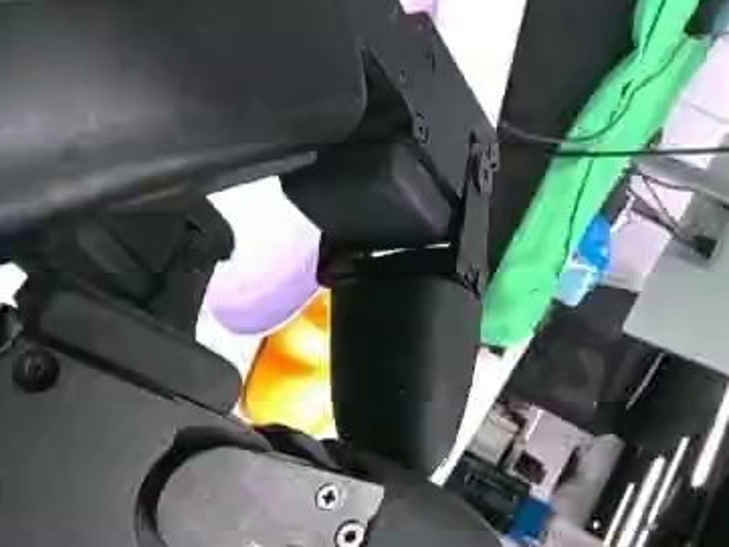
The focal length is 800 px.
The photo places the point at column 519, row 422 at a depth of 516.5 centimeters.
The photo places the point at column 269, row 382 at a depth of 47.4 centimeters.
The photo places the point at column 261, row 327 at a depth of 40.1 centimeters.
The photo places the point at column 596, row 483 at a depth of 527.3 centimeters.
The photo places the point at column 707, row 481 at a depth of 505.6 centimeters.
